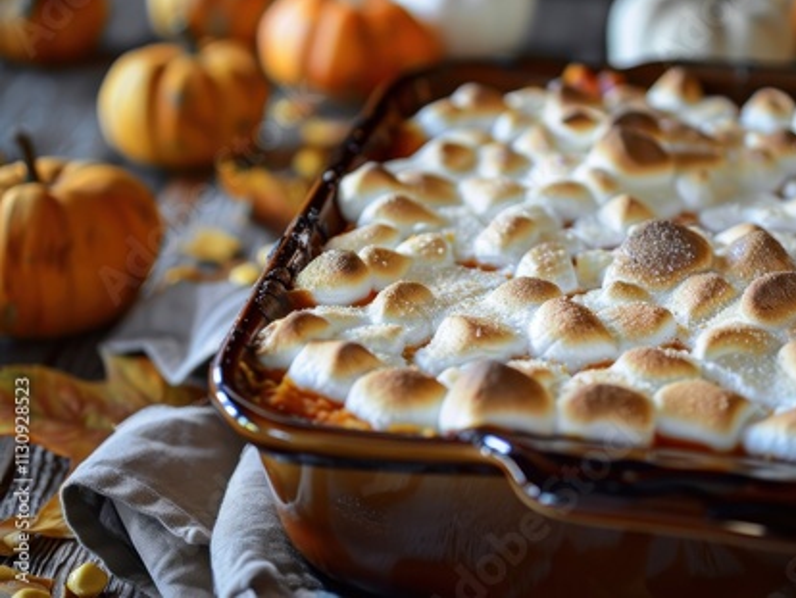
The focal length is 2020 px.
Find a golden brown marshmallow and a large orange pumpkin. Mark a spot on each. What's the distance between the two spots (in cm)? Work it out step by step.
Golden brown marshmallow: pixel (497, 400), depth ≈ 59.0 cm
Large orange pumpkin: pixel (183, 102), depth ≈ 88.8 cm
Offset across the image ≈ 17.6 cm
Depth offset = 88.8 − 59.0 = 29.8 cm
Straight-line distance = √(offset across the image² + depth offset²) = √(17.6² + 29.8²) = 34.6 cm
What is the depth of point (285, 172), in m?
0.892
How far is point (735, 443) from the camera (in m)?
0.589
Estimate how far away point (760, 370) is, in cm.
61.5
